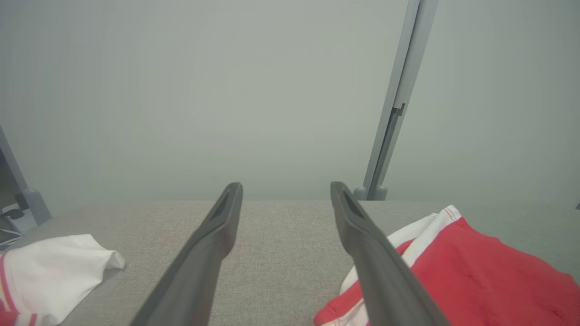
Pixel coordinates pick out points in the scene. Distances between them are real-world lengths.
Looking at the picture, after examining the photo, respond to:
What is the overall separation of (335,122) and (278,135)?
160mm

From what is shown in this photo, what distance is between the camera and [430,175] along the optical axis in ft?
2.40

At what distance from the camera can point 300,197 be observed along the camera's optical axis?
2.279ft

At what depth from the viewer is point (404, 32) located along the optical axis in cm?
53.1

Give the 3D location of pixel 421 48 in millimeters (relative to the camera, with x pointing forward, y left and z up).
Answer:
(553, -329, 319)

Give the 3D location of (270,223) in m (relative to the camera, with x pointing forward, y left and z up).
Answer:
(0.328, 0.030, -0.073)

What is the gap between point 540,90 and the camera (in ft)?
2.06

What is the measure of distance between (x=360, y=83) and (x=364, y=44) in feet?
0.29

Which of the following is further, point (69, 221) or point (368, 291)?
point (69, 221)

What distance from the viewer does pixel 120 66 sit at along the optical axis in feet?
1.57

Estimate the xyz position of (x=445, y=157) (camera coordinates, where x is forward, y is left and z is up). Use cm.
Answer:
(70.4, -49.3, 5.2)

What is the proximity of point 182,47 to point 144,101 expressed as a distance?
0.514 feet

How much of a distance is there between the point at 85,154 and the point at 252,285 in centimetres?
60.4

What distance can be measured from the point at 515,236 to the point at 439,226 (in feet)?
0.51

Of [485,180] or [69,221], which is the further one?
[485,180]

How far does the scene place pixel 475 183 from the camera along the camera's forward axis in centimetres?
76.3

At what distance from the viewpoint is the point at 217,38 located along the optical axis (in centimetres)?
48.4

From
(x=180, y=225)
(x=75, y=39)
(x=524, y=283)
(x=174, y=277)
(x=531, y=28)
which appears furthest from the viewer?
(x=531, y=28)

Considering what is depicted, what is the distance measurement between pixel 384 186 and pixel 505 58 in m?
0.48

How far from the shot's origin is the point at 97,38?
446mm

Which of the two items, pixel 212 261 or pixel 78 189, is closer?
pixel 212 261

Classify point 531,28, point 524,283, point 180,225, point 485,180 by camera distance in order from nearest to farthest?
point 524,283 → point 180,225 → point 531,28 → point 485,180

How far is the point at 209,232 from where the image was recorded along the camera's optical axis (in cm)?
7.5
